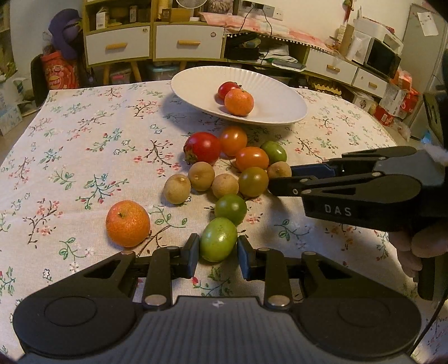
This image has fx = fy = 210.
- Putting the green fruit at (x=218, y=239) into the spot the orange fruit at (x=128, y=224) currently occupies means moving it which way in the image, left or right?
- Left.
- Someone faces the lens and wants the orange fruit at (x=128, y=224). Starting from the red tomato at (x=203, y=147), which way should they reach, their left or right?
- Right.
- If detections are sorted by top-left-origin y in descending order, which comes first, the red tomato at (x=203, y=147) or the orange fruit at (x=128, y=224)?
- The orange fruit.
